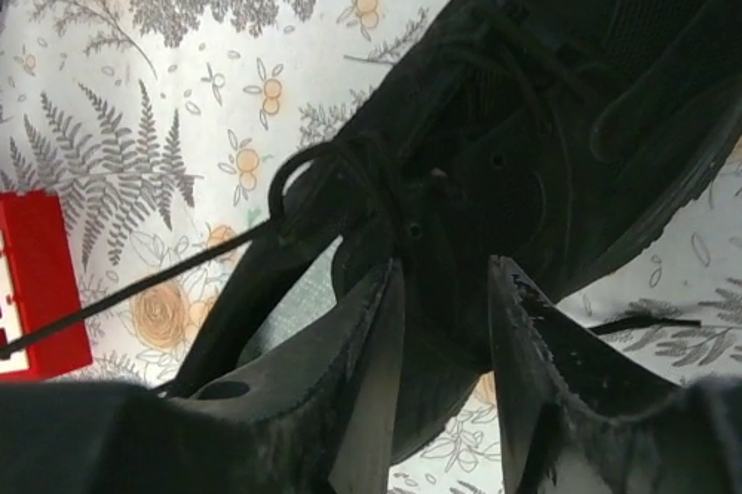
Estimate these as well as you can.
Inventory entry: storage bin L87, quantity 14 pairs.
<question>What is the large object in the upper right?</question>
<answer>A black shoe</answer>
<question>Is the gripper's aim off the shoe at (585, 80) by no more than 1.9 cm?</question>
<answer>no</answer>
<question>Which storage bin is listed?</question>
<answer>The listed storage bin is L87.</answer>
<question>Along the approach direction, how far is the shoe at (585, 80) past the fingertips in centimeters?</question>
<answer>Approximately 5.3 cm.</answer>
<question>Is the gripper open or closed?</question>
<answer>The gripper is open.</answer>
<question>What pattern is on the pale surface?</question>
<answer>Flowers and fern leaves</answer>
